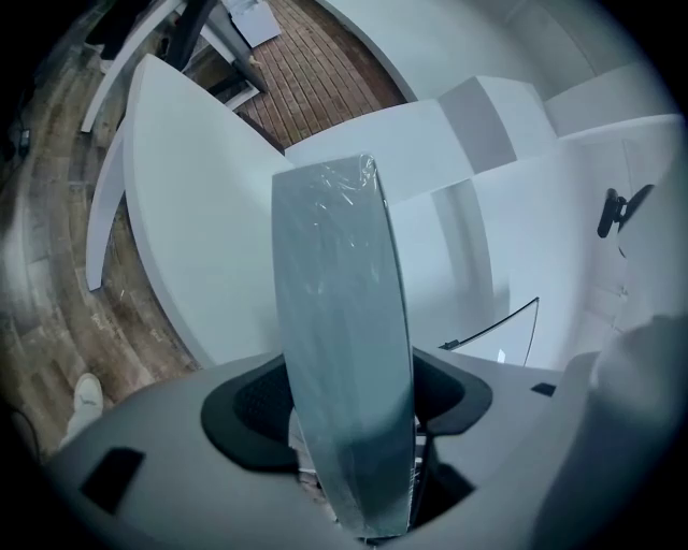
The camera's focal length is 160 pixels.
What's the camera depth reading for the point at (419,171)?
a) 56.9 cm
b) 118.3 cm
a)
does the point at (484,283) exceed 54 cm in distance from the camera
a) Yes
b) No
a)
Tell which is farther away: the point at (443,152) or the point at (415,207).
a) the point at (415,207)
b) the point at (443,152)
a)
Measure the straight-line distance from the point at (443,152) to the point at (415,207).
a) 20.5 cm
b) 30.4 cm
b)
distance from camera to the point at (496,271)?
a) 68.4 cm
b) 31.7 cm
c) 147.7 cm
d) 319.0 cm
a)
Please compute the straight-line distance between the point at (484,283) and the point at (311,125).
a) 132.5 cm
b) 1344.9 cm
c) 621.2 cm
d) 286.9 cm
a)
